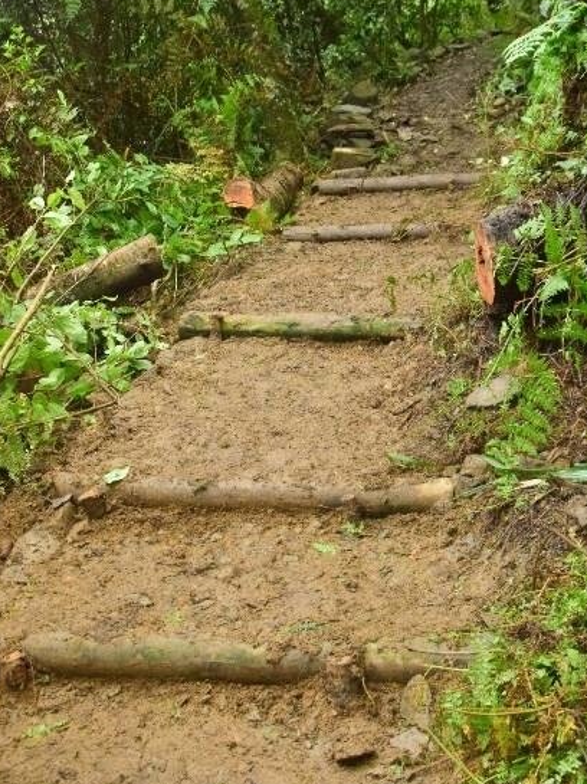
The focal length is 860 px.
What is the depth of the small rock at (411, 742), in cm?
225.8
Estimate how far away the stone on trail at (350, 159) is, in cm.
705.9
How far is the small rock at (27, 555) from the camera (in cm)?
320.9
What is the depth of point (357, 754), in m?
2.260
